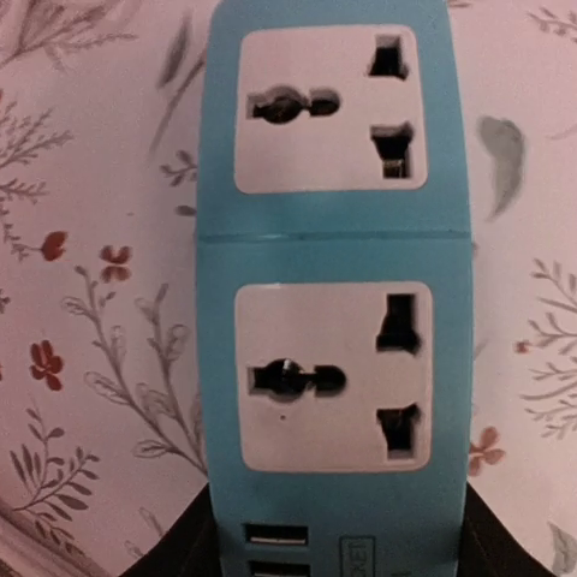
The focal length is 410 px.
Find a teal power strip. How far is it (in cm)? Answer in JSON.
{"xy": [339, 471], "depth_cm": 6.7}
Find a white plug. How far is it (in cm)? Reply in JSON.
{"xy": [329, 95], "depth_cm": 6.9}
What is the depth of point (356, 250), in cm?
6.7
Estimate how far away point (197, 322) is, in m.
0.068
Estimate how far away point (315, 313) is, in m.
0.067
